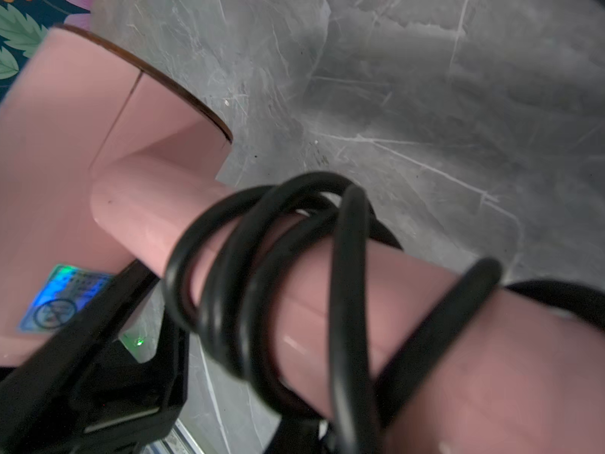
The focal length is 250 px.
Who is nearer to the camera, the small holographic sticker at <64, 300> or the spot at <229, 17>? The small holographic sticker at <64, 300> sits closer.
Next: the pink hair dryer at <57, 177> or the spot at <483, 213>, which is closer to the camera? Closer: the pink hair dryer at <57, 177>
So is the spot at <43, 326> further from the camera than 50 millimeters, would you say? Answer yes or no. yes
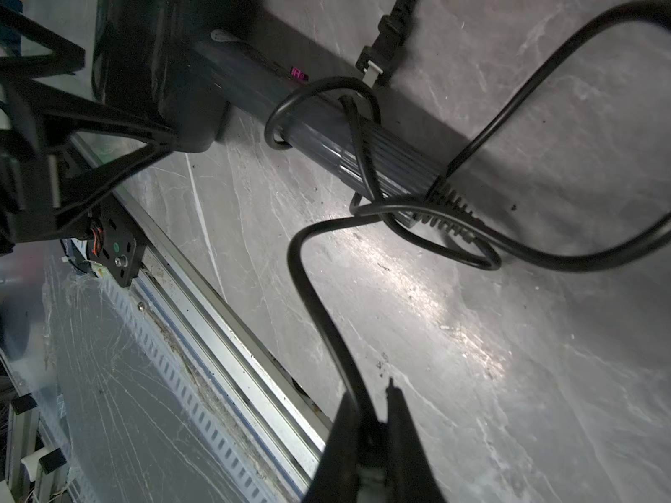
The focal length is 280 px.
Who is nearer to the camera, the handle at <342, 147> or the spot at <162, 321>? The handle at <342, 147> sits closer.
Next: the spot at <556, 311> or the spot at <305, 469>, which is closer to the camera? Closer: the spot at <556, 311>
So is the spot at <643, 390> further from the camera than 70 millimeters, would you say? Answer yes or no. yes
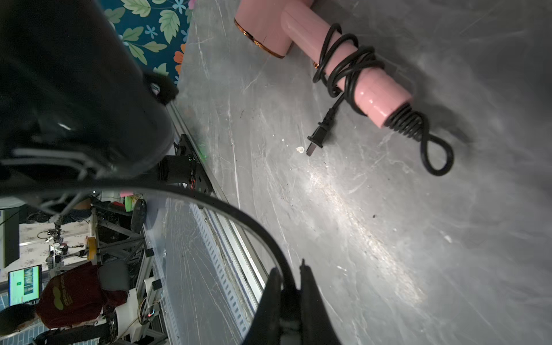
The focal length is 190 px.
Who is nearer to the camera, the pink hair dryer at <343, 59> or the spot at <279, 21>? The pink hair dryer at <343, 59> sits closer.
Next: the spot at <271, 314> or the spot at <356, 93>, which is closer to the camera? Closer: the spot at <271, 314>
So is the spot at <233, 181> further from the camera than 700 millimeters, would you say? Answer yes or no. no
